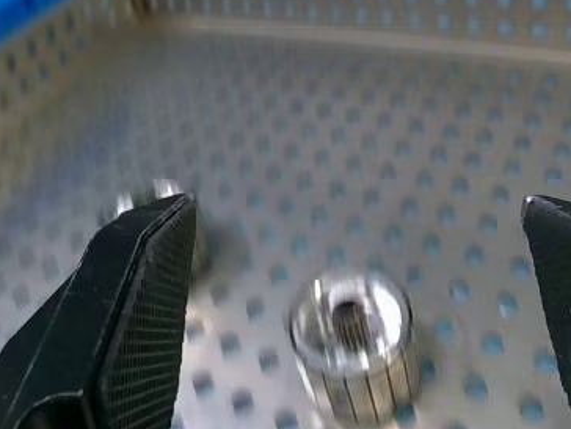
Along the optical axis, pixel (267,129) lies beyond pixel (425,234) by 2.5 inches.
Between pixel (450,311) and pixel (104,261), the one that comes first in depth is pixel (104,261).
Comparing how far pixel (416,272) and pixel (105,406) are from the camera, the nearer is pixel (105,406).
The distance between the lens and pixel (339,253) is 8.5 inches.
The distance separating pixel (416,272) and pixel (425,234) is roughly 0.6 inches.
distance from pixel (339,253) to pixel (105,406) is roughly 6.2 inches
